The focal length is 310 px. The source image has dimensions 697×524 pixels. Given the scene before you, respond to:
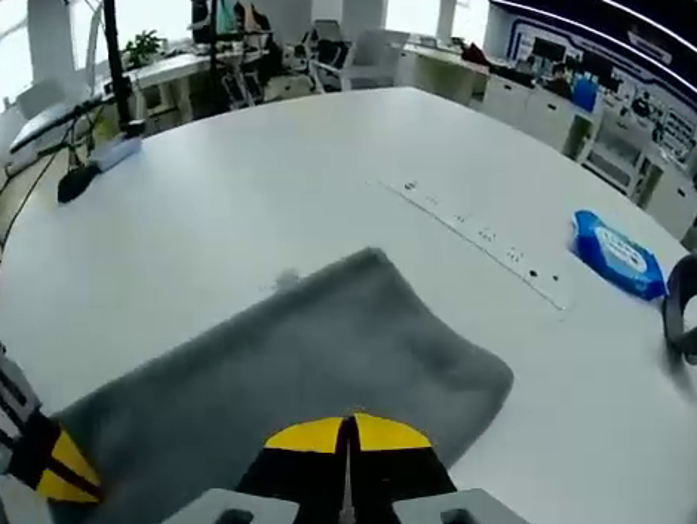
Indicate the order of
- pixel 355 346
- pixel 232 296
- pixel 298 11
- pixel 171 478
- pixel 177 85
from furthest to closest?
pixel 298 11, pixel 177 85, pixel 232 296, pixel 355 346, pixel 171 478

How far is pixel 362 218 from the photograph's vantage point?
0.35 meters

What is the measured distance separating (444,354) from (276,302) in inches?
5.29

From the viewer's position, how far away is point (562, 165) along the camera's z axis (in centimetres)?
60.9

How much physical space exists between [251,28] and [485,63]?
97.11 inches

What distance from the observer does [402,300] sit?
0.26 m

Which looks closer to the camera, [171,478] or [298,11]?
[171,478]

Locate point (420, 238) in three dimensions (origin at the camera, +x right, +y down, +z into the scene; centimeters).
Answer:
(7.8, -2.6, 33.7)

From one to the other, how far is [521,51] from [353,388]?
708.9 cm

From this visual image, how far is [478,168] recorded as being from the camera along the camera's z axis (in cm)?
49.7

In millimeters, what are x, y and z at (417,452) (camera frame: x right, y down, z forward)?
(20, 54, 77)

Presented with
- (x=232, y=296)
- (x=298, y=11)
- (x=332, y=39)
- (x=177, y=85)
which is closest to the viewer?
(x=232, y=296)

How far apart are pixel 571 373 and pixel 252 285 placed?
0.995ft

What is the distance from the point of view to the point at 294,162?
1.461ft

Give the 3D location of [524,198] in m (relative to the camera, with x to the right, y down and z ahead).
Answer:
(0.282, -0.105, 0.442)

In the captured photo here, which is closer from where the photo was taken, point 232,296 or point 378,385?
point 378,385

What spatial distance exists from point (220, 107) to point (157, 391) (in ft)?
7.23

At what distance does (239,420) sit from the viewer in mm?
170

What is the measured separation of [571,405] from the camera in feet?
0.64

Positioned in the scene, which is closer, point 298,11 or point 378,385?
point 378,385

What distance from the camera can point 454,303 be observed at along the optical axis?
27.2 centimetres

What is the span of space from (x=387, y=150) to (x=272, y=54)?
2611 mm

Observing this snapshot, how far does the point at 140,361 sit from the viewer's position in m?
0.20
